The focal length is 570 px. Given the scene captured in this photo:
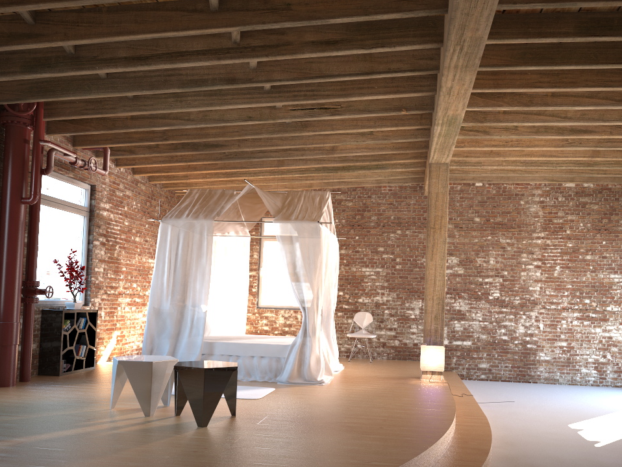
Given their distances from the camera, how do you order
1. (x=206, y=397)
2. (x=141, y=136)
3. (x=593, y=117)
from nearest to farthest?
(x=206, y=397)
(x=593, y=117)
(x=141, y=136)

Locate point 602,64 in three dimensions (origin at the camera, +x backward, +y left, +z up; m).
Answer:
(-5.45, -2.76, 1.59)

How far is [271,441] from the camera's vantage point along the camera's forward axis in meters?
4.22

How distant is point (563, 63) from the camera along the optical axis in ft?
18.1

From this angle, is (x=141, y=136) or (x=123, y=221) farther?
(x=123, y=221)

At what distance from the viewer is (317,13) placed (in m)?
4.73

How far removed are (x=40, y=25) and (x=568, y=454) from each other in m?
6.12

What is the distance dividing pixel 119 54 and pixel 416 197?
6585 millimetres

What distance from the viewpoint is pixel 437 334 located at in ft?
26.3

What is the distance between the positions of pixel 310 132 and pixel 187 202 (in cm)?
208

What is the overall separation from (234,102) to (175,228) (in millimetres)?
2094

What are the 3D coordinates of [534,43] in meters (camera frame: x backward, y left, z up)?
(-5.58, -2.14, 1.82)

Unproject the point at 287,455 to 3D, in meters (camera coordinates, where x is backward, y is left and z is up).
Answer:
(-3.86, 0.16, -1.53)

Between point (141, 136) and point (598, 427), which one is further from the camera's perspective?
point (141, 136)

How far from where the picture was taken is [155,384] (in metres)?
5.10

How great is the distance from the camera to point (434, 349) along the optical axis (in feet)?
25.1

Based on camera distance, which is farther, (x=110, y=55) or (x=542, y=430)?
(x=542, y=430)

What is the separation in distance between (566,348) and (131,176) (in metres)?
8.26

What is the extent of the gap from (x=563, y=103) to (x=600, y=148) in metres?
2.01

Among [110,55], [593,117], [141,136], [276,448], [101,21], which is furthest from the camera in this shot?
[141,136]

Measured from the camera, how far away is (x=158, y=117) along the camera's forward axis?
7.43 meters

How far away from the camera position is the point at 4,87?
6484 millimetres

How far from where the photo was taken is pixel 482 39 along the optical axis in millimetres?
4473
